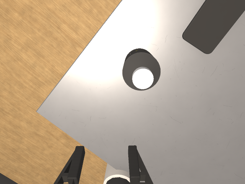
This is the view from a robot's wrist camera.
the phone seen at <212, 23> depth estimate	30 centimeters
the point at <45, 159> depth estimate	142 centimeters
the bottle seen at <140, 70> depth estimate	22 centimeters
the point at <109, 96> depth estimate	38 centimeters
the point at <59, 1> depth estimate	97 centimeters
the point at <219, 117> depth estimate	38 centimeters
